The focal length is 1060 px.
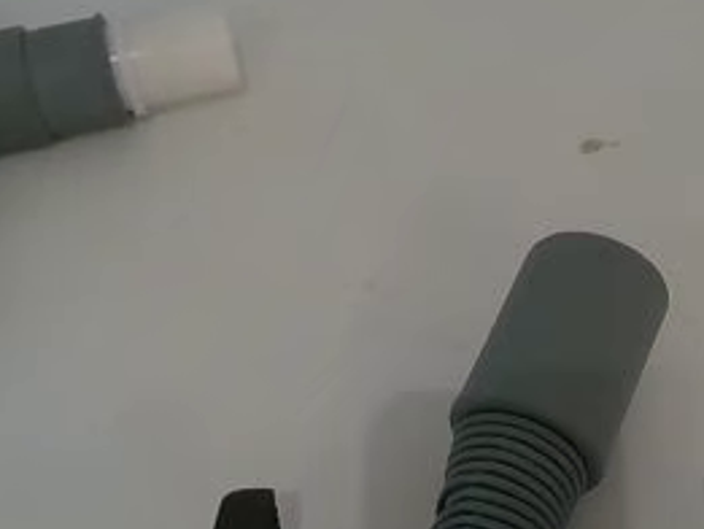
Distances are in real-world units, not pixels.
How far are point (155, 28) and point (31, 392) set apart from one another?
93 mm

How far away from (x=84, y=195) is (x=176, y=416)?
67 mm

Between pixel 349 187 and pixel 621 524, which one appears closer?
pixel 621 524

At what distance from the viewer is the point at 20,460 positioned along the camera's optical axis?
0.697 ft

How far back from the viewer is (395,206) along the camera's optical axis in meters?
0.240

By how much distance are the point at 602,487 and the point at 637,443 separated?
0.011m

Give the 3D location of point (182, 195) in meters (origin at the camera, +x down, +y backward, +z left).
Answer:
(-0.015, -0.251, 0.038)

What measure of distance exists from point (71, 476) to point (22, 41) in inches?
4.12

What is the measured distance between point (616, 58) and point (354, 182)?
0.072m

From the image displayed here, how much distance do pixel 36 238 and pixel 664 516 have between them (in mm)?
151

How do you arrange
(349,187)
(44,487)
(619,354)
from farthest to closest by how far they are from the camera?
(349,187) > (44,487) > (619,354)

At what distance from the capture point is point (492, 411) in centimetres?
16.7

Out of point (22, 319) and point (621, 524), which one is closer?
point (621, 524)

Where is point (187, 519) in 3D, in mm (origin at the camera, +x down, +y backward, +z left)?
(48, -198, 30)

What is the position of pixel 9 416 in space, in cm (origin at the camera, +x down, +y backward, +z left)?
(3.1, -21.9, 6.8)

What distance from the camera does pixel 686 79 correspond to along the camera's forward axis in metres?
0.253

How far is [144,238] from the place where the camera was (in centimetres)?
24.4

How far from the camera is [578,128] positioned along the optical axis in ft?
0.811

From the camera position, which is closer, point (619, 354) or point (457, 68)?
point (619, 354)

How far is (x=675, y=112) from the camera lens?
0.246 metres

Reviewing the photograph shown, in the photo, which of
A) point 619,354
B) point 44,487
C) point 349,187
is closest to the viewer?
point 619,354

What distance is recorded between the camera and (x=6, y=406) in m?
0.221

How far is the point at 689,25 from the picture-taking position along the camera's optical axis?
0.264 m
